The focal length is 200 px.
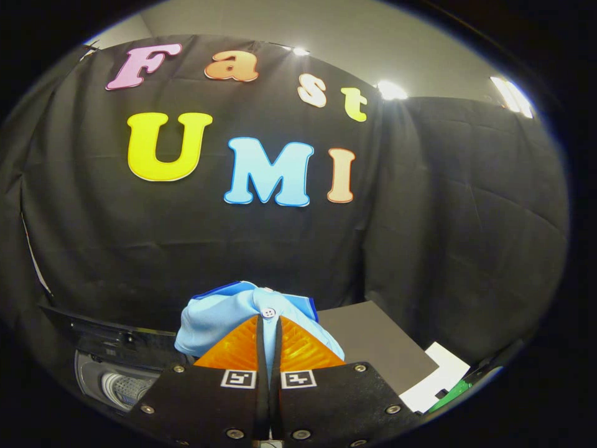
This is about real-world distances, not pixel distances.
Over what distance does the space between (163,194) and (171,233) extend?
0.173 m

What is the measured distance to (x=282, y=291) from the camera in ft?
3.169

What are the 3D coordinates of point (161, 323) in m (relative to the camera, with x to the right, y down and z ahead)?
(-0.624, 0.536, 0.682)

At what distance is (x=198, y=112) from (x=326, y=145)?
0.573 meters

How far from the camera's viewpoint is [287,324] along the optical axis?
0.119 meters

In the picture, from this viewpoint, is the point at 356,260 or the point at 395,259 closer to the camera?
the point at 395,259

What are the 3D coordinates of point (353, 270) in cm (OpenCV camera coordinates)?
(33.6, 31.3, 116.5)

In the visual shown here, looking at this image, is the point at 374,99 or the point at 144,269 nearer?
the point at 144,269

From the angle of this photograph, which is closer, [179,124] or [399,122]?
[179,124]

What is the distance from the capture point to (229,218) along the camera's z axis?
76.9cm

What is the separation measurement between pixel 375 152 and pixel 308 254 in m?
0.746

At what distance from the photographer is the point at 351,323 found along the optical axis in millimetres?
390

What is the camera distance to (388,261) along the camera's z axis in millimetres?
980

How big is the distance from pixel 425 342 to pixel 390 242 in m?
0.685

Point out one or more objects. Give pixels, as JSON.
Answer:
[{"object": "light blue garment", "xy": [233, 314]}, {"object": "washing machine", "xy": [120, 373]}]

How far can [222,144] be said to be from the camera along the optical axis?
26.85 inches

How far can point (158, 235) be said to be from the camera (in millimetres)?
639

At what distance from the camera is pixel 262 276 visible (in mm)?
895
